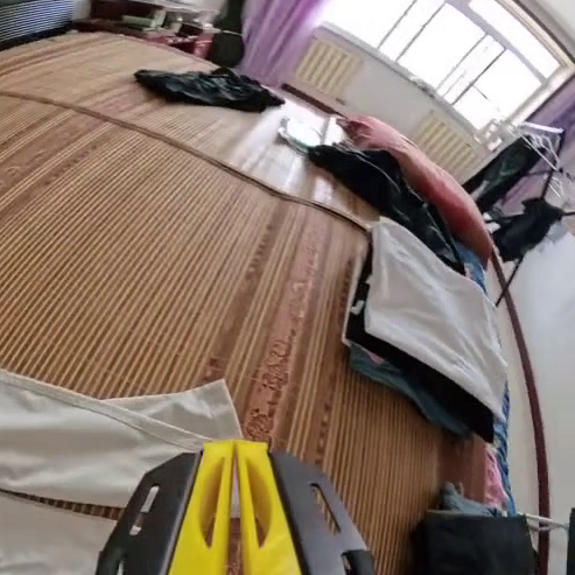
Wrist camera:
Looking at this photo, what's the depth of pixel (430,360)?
around 25.2 inches
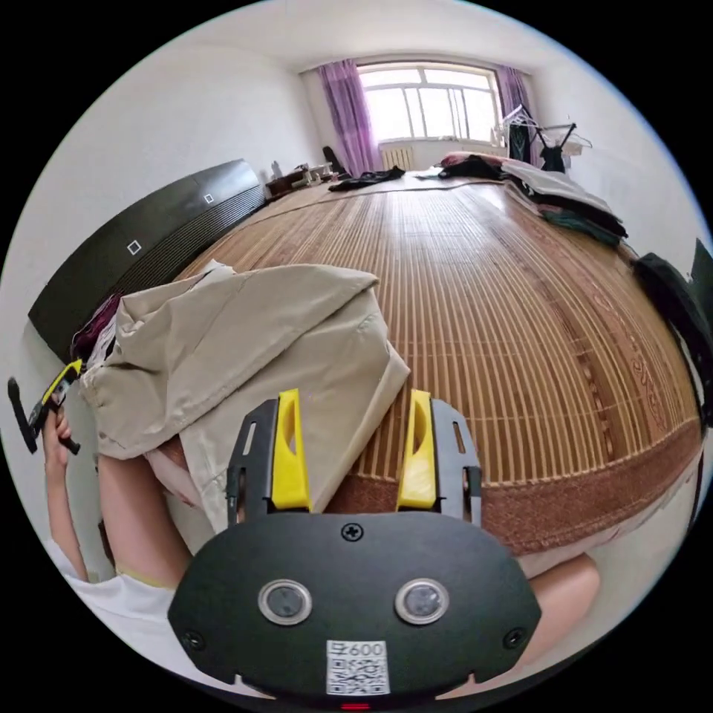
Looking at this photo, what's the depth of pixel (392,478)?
around 7.1 inches
